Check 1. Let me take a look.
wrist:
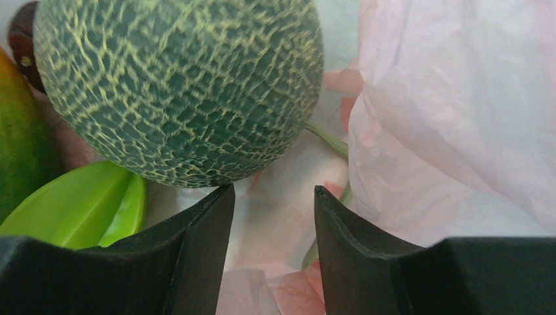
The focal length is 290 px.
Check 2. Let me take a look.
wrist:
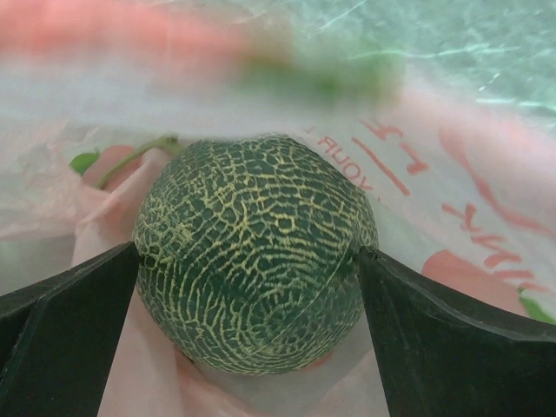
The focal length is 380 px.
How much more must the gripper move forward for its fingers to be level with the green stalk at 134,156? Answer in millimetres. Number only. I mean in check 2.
129

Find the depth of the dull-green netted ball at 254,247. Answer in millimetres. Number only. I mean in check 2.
130

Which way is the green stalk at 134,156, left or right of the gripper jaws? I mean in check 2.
left

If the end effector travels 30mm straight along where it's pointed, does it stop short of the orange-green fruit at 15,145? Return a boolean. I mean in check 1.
false

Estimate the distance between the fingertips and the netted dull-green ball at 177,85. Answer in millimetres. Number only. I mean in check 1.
81

